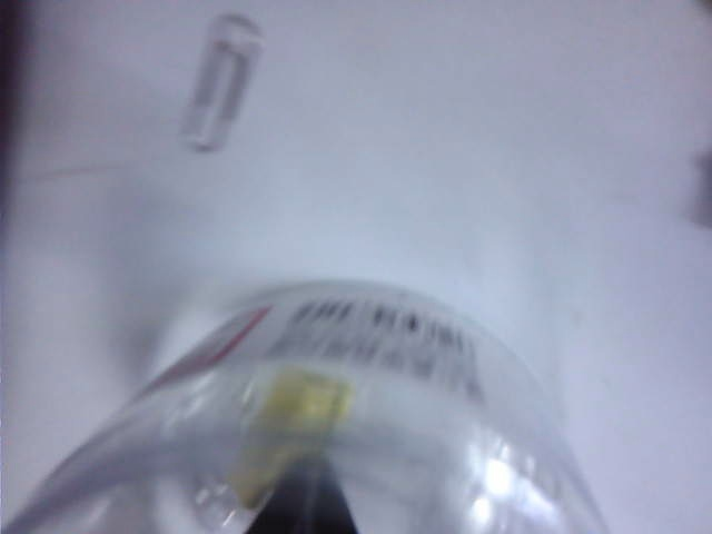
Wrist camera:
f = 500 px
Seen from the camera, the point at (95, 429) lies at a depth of 13 centimeters.
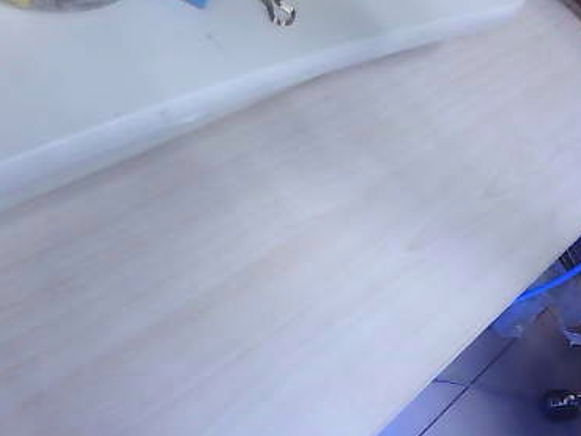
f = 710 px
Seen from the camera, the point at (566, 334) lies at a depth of 133 centimeters.
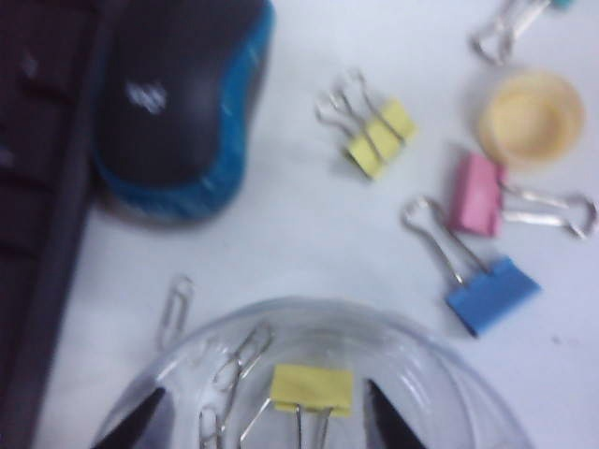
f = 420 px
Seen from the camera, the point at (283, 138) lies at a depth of 17 centimeters.
